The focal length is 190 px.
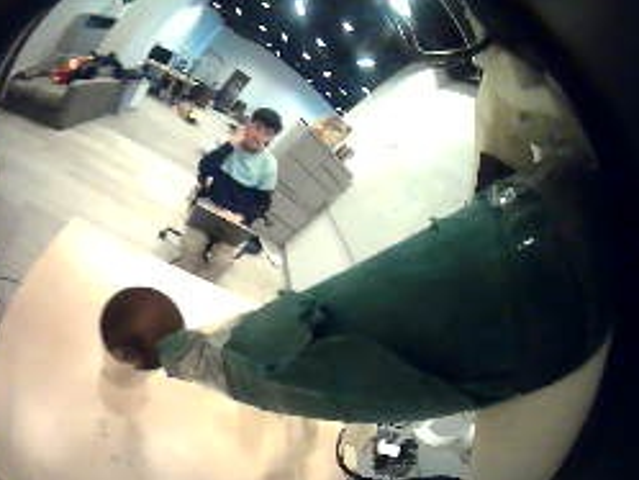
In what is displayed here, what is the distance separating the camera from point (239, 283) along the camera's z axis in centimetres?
161.2

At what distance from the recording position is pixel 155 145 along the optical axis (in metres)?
1.88

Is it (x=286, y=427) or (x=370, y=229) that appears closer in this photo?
(x=286, y=427)

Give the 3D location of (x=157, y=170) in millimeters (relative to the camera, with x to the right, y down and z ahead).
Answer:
(-1731, -889, 1635)

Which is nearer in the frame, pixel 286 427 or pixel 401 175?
pixel 286 427

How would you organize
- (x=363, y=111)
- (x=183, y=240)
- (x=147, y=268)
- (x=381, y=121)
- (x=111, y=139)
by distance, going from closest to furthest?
(x=147, y=268) < (x=183, y=240) < (x=111, y=139) < (x=381, y=121) < (x=363, y=111)

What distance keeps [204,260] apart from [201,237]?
5.81 inches

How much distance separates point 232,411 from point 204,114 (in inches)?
240.64

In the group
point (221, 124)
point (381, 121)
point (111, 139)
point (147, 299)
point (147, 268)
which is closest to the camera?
point (147, 299)

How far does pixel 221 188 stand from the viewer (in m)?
1.17

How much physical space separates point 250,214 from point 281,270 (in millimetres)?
1243

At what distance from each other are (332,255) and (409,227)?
2.584 ft

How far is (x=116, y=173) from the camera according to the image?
1110mm

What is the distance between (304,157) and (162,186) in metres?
1.56

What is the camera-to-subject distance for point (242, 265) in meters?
1.82

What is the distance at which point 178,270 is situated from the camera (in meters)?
0.48

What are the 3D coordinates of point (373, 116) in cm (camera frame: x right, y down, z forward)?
(91.8, -190.6, 280.5)

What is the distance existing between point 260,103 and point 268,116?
16.039ft

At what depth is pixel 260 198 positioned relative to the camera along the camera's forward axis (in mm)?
1297

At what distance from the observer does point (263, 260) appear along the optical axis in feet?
7.22

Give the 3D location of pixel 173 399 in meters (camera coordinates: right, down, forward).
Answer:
(-0.299, 0.345, 0.240)

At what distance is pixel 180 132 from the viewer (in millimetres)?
2735

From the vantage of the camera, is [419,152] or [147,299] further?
[419,152]
